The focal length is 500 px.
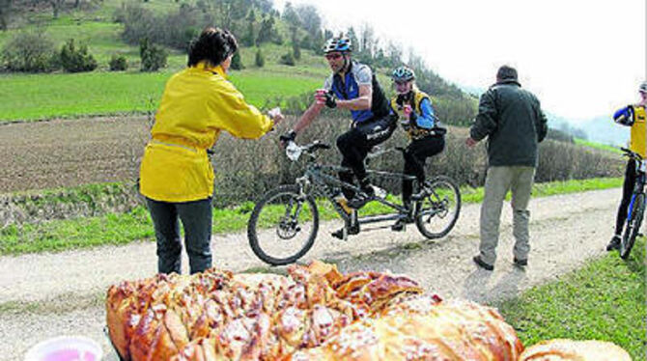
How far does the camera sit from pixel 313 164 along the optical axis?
593 cm

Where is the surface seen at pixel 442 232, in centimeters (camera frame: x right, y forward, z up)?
(174, 734, -75)

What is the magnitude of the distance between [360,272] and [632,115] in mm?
6338

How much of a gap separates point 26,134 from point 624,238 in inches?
936

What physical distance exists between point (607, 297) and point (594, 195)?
8243 millimetres

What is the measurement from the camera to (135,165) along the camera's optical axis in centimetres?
1398

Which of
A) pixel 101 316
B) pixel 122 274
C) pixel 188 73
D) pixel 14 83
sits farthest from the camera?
pixel 14 83

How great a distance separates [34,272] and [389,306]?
518cm

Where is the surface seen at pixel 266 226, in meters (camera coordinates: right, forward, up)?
(-0.66, 5.79, -0.53)

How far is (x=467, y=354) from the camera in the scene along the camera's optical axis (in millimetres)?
1474

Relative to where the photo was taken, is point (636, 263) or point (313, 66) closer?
point (636, 263)

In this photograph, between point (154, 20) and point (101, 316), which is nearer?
point (101, 316)

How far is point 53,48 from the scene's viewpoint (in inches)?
1861

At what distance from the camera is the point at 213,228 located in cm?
738

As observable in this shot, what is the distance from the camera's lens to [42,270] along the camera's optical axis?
5688 mm

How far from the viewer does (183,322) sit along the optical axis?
179 centimetres

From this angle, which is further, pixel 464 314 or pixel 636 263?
pixel 636 263

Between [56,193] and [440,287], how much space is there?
26.0 ft

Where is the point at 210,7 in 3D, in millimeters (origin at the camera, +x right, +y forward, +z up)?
(-15699, 70438, 24188)

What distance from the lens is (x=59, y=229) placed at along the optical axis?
7.22 m

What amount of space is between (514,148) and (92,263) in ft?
16.7

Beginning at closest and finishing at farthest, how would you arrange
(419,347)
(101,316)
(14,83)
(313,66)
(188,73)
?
(419,347), (188,73), (101,316), (14,83), (313,66)

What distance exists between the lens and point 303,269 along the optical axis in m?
2.22
